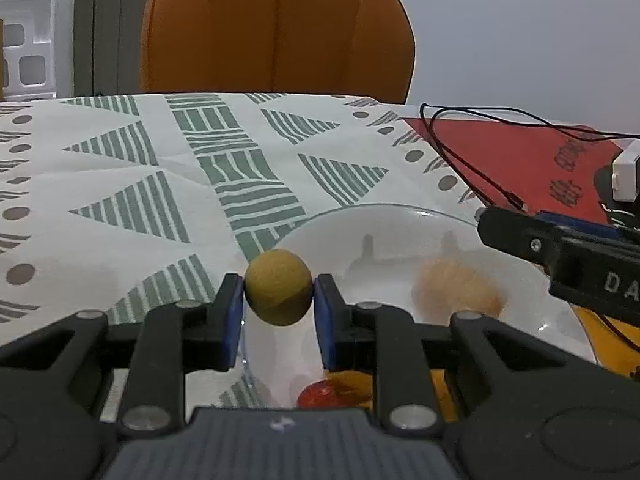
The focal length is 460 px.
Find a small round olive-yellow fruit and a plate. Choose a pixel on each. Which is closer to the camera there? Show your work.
Small round olive-yellow fruit: at (277, 277), depth ~ 14.3 cm
Plate: at (371, 247), depth ~ 27.5 cm
Depths: 14.3 < 27.5
Closer to the camera: small round olive-yellow fruit
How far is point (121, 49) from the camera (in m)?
1.54
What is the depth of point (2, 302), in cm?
21.0
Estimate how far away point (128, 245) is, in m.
0.26
